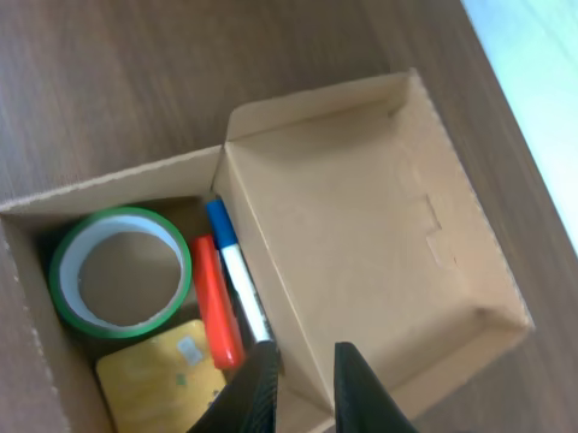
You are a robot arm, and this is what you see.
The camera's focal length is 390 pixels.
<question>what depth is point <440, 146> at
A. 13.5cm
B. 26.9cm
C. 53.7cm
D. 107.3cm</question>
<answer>B</answer>
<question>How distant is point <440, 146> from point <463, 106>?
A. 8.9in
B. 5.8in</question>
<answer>A</answer>
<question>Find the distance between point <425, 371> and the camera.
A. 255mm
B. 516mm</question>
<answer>A</answer>
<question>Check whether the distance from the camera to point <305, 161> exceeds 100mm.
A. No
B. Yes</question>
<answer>B</answer>
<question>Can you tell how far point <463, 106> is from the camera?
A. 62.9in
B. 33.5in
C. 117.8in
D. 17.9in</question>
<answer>D</answer>
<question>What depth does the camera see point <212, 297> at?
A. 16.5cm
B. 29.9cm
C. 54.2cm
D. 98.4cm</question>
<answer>B</answer>
